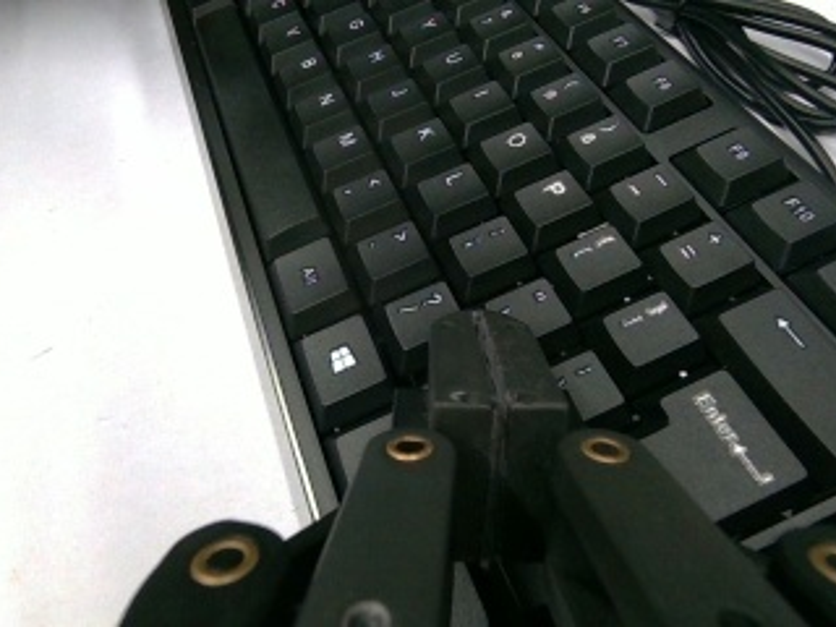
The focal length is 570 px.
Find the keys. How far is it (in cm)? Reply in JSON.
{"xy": [544, 197], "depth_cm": 13.0}
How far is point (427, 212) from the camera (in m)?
0.136
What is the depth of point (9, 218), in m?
0.184
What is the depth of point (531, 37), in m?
0.162
